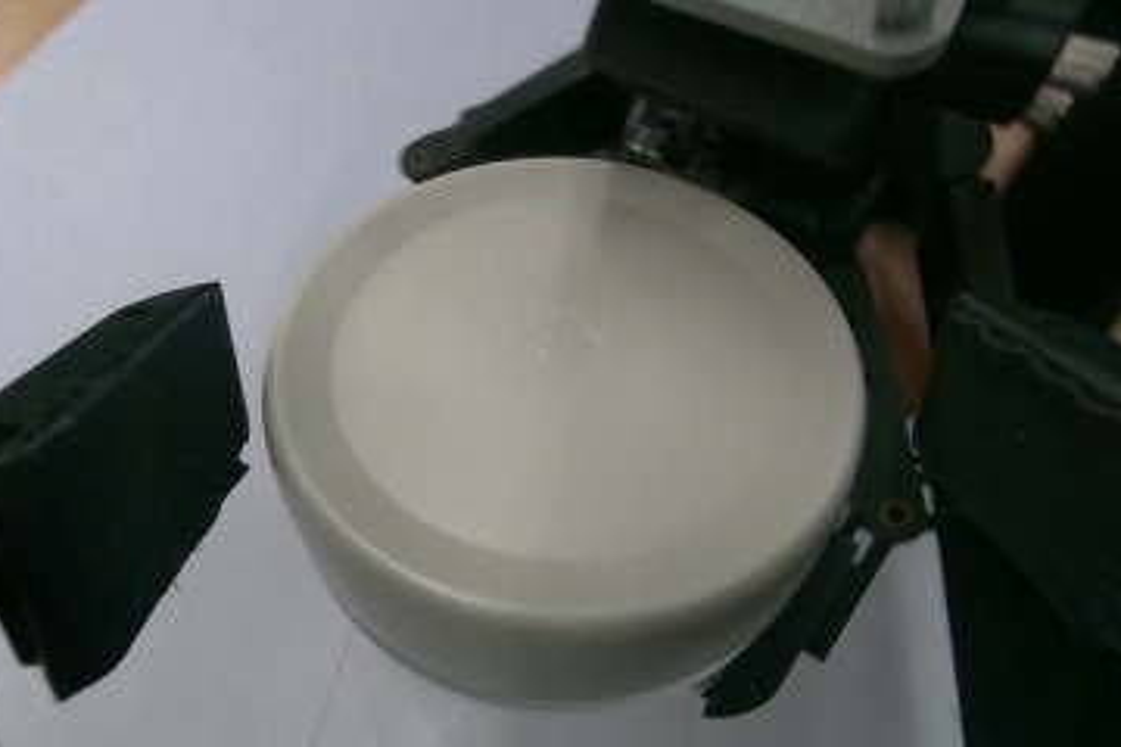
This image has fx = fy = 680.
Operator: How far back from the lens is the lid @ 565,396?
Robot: 7.9 cm
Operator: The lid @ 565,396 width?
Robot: 6.9 cm
